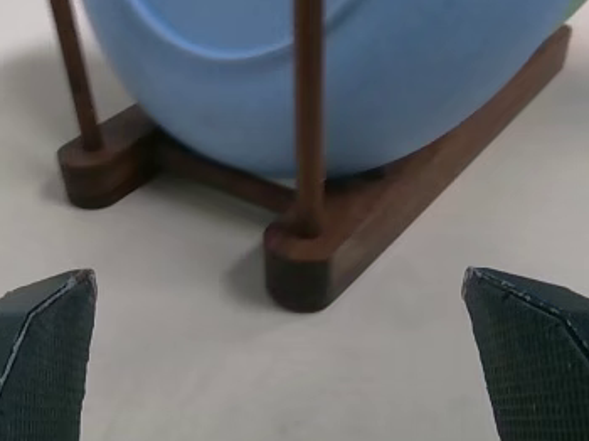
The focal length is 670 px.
[request] Which of these two is further from the camera: the surface at 438,201, the surface at 566,310?
[reply] the surface at 438,201
[request] The surface at 165,283 or the surface at 248,379: which one is farther away from the camera?
[reply] the surface at 165,283
[request] Estimate the true distance between the surface at 303,44 and the surface at 165,283. In cm, please.
[reply] roughly 8.2 cm
[request] What's the depth of the surface at 446,69 in this frame, in cm?
[reply] roughly 17.9 cm
[request] which of the surface at 209,305 and the surface at 303,44 does the camera see from farther away
[reply] the surface at 209,305
